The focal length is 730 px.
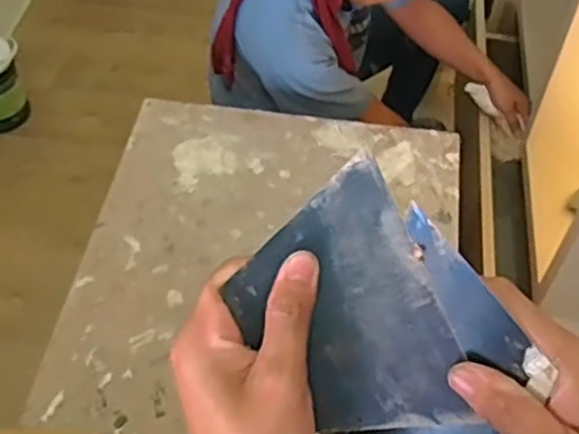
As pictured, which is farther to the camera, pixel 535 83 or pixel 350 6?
pixel 535 83

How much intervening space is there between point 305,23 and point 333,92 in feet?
0.478

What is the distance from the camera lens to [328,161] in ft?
4.071

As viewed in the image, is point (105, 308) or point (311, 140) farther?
point (311, 140)

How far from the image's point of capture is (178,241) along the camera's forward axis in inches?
44.84

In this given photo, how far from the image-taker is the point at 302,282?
361 mm

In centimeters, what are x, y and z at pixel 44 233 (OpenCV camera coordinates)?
(-60.4, 4.0, 185.6)

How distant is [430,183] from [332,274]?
2.792ft

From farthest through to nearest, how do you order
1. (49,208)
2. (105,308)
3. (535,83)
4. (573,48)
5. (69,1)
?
(69,1) → (49,208) → (535,83) → (573,48) → (105,308)

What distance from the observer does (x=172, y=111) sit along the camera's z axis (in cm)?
130.3

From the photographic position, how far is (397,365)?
366 millimetres

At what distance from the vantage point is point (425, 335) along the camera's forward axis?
364mm

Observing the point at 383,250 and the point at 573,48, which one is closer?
the point at 383,250

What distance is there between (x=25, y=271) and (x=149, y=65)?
77.6cm

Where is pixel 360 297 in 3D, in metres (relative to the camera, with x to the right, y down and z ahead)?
(0.036, 0.040, 0.368)

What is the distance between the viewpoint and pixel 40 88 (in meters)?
2.216

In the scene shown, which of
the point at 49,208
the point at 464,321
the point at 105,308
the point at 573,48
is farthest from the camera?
the point at 49,208

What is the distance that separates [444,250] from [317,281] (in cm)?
6.4

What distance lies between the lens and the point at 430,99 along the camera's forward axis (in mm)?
2229

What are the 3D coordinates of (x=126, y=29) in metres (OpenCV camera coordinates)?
(-0.506, -0.587, 2.291)

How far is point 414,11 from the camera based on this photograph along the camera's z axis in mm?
1474

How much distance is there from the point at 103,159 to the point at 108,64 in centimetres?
43.5
